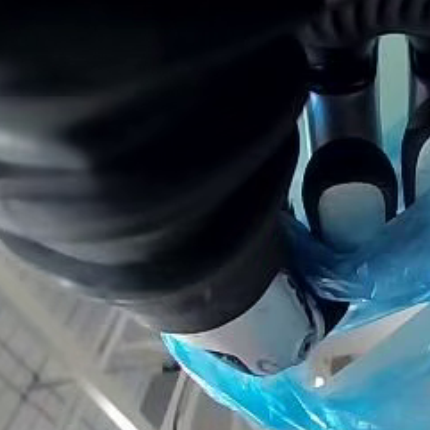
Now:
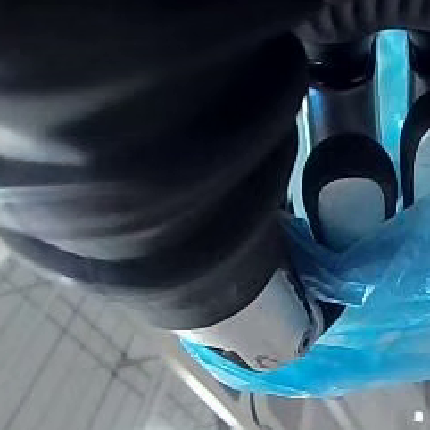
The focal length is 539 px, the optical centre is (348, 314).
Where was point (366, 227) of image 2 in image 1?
moved
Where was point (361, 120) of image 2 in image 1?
on the gripper
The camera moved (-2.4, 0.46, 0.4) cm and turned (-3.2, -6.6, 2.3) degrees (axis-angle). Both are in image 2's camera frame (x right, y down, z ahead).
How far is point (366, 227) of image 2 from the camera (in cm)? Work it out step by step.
Match in image 1: it moved, so can't triangulate
Depth by eye ≈ 9.9 cm
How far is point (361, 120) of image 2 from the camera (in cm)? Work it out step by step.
Match in image 1: it moves with the camera, so can't triangulate
Depth by eye ≈ 10.0 cm
